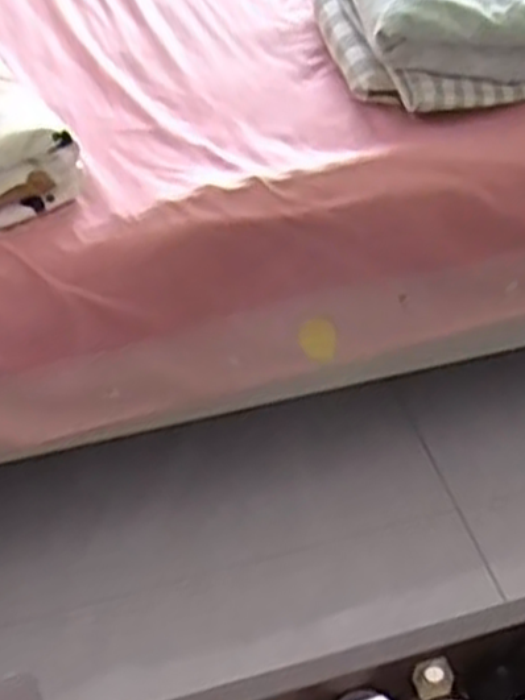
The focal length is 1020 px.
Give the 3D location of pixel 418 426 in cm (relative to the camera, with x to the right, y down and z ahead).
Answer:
(26.9, 13.1, 173.7)

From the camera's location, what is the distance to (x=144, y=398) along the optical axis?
1484 mm

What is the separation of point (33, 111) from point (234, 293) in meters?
0.352

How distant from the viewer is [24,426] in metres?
1.424

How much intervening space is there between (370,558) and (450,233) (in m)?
0.553

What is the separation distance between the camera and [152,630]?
1.651 metres

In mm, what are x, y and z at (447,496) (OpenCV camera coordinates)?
(305, 240, 1649)

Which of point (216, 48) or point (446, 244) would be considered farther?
point (216, 48)

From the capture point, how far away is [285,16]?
1.778 m

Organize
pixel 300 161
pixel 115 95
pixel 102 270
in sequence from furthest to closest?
pixel 115 95
pixel 300 161
pixel 102 270

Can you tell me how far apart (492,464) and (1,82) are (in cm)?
99.0

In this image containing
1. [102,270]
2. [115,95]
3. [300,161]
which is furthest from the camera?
[115,95]

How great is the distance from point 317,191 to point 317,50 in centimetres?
39.5

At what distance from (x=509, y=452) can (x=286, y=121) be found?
699 millimetres

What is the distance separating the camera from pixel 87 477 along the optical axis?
5.355 feet

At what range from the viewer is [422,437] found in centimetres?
174.2

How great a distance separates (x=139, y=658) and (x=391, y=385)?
61.4 cm

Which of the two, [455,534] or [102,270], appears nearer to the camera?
[102,270]

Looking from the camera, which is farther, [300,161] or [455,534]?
[455,534]

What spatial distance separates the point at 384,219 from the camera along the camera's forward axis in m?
1.428

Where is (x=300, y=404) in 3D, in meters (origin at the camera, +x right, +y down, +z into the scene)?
(0.060, 0.087, 1.630)

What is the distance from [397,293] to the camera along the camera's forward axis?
151.1 cm

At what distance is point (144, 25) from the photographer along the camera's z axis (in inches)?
69.49
